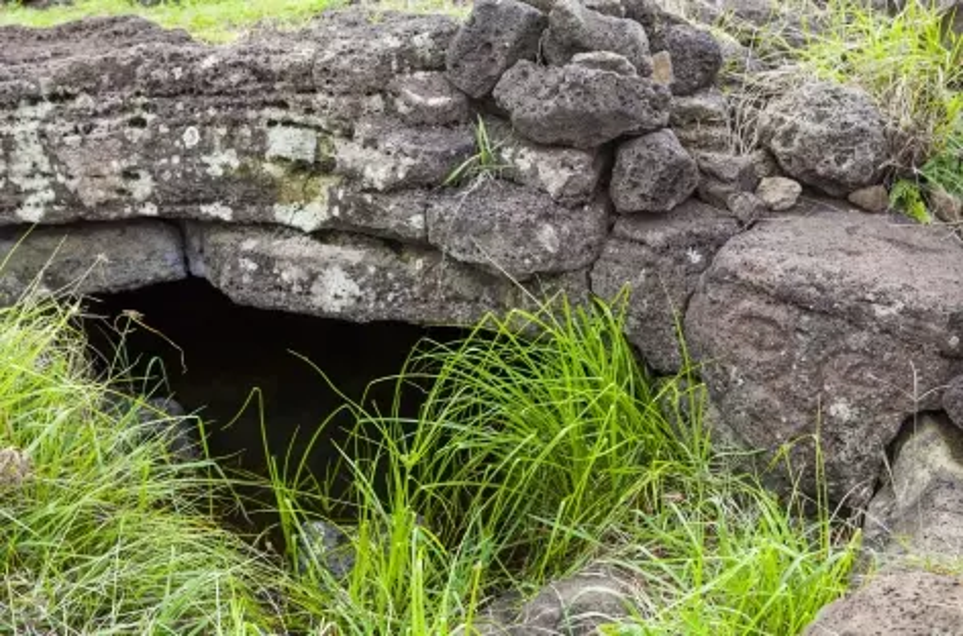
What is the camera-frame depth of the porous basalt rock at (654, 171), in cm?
303.5
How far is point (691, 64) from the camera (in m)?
3.295
